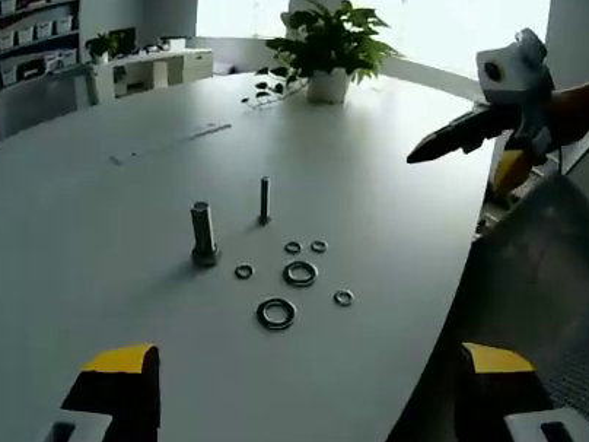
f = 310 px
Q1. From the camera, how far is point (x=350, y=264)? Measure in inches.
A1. 13.4 in

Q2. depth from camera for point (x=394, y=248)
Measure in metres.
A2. 0.368 m

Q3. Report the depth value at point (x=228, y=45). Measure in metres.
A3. 3.989 m

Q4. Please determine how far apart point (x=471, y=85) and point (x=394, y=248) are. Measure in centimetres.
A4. 272.0 cm

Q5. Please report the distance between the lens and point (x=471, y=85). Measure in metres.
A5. 2.268 m

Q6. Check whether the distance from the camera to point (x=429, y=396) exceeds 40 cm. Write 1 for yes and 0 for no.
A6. 0

